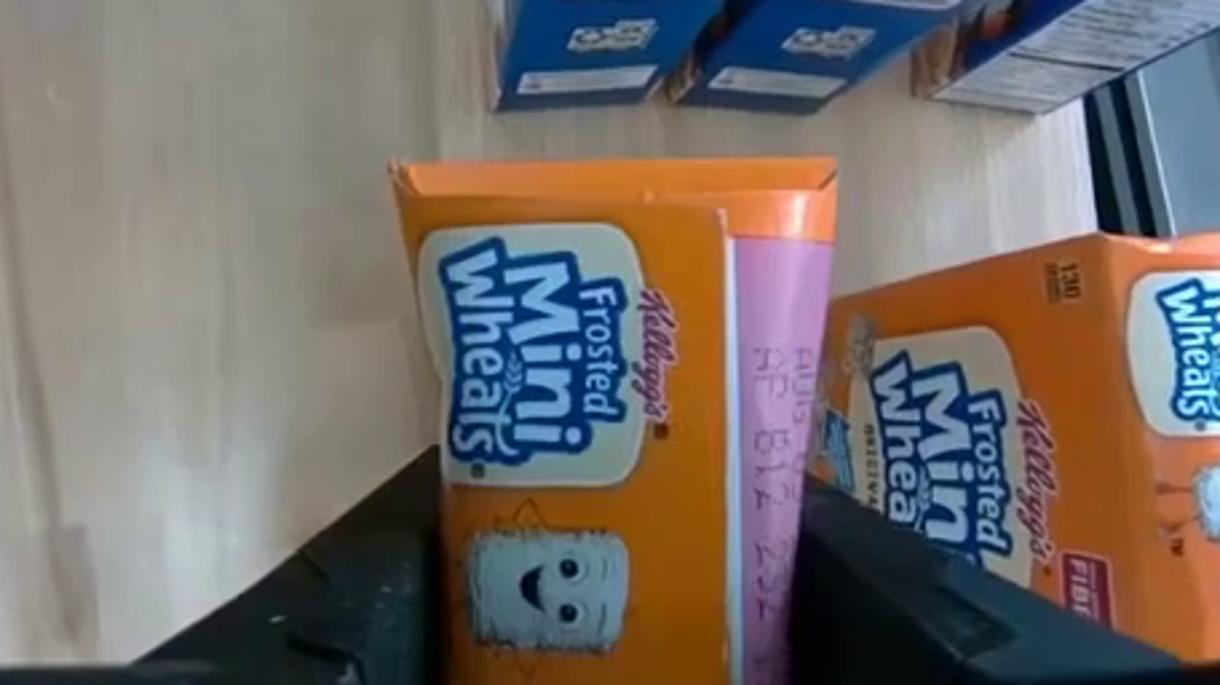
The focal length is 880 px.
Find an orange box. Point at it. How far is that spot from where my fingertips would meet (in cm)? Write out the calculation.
Where the fingertips would meet: at (617, 491), depth ≈ 10.9 cm
Orange box: at (605, 539), depth ≈ 7.6 cm
Forward = object depth - fingertip depth = 7.6 - 10.9 = -3.3 cm
Right of the fingertips ≈ -0.4 cm
Down from the fingertips ≈ -0.1 cm
Distance = √(forward² + right² + down²) = √((-3.3)² + (-0.4)² + (-0.1)²) = 3.3 cm
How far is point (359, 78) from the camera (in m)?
0.273
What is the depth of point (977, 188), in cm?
25.6
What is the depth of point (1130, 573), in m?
0.119
